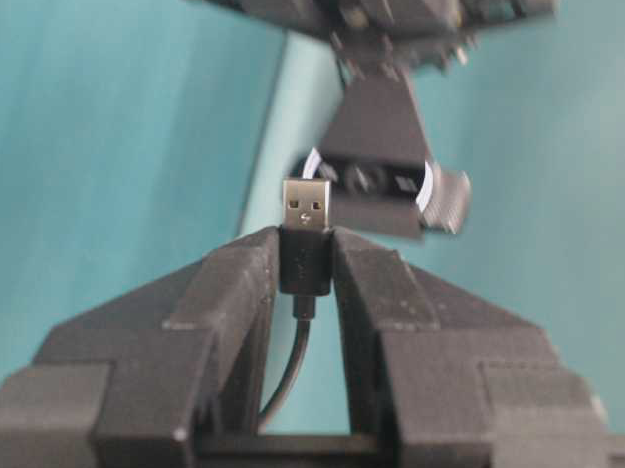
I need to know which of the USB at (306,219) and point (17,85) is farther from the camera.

point (17,85)

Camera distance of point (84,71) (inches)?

approximately 14.7 in

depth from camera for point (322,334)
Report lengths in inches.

approximately 24.3 in

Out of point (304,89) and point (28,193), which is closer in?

point (28,193)

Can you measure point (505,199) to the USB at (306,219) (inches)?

approximately 18.8 in

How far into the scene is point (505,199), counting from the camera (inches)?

approximately 23.5 in

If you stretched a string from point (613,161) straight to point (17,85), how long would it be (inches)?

approximately 18.7 in

